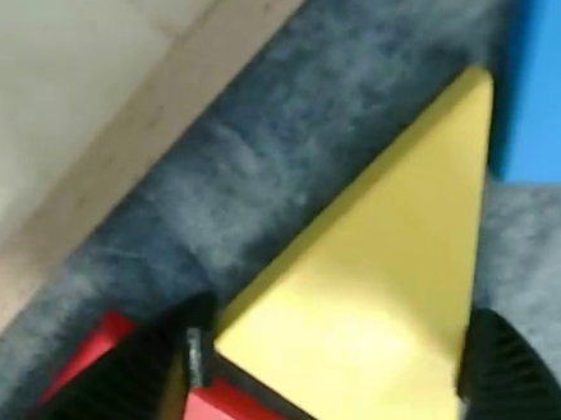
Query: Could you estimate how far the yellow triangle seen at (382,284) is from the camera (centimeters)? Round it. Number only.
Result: 10
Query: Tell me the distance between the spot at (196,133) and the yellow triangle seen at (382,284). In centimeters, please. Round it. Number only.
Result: 4
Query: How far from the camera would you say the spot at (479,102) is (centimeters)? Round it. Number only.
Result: 9
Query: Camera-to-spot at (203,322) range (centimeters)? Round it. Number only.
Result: 11
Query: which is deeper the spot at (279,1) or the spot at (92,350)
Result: spot at (92,350)
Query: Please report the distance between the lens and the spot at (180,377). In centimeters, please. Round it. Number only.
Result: 10
